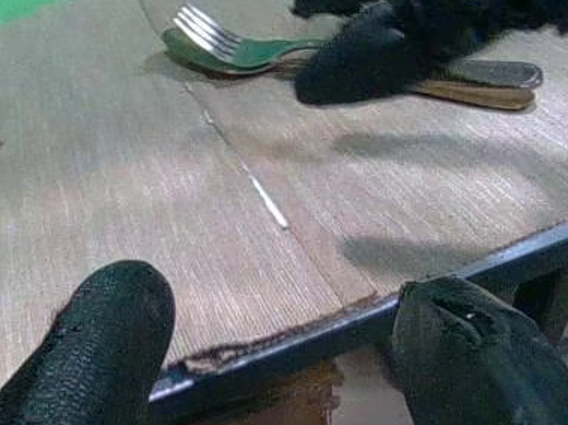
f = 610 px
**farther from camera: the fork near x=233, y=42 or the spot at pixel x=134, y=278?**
the fork near x=233, y=42

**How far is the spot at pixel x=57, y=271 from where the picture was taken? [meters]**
0.231 meters

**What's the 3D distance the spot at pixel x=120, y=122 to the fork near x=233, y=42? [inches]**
2.8 inches

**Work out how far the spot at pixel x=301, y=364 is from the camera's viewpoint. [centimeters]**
20.7 centimeters

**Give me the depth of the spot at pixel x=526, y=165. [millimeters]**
259 millimeters

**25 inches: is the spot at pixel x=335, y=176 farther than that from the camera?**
no

